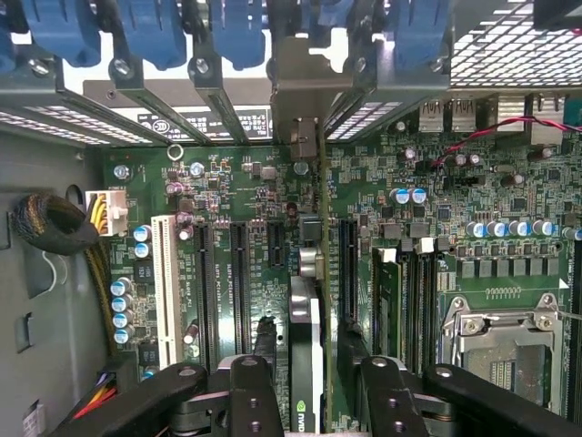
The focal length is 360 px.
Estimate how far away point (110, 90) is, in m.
0.102
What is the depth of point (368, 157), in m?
0.205
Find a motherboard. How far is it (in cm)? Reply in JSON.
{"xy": [449, 259], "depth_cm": 21.2}
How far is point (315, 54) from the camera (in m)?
0.093
